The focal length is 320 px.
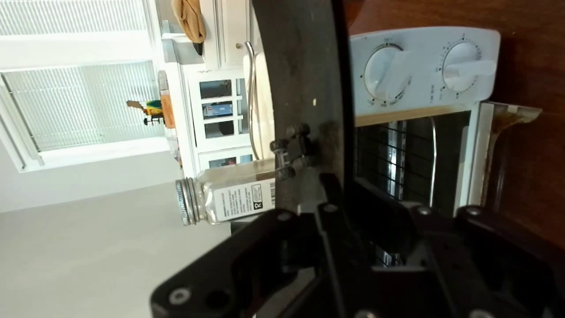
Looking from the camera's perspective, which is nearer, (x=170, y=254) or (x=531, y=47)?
(x=531, y=47)

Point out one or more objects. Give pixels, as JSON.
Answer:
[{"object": "plate", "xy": [305, 80]}, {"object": "glass jar", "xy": [243, 194]}]

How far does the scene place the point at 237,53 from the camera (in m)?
1.665

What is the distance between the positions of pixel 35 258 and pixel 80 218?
1.136 feet

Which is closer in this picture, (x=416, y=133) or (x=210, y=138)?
(x=416, y=133)

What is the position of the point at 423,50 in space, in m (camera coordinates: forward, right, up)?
(0.264, 0.113, 0.090)

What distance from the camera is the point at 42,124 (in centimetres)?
204.3

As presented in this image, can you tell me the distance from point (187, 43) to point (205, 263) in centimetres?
193.8

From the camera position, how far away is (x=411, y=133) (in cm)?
40.0

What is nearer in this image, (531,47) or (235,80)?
(531,47)

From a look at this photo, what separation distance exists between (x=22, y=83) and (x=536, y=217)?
2403mm

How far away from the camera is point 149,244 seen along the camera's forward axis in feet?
6.959

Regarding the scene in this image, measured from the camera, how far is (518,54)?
0.952 feet

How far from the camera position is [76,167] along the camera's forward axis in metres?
2.246

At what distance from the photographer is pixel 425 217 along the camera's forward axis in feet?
0.383

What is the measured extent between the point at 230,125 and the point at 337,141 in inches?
73.79

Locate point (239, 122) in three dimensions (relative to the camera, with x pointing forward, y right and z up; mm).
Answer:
(1985, -283, 231)

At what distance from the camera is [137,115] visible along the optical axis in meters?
2.204
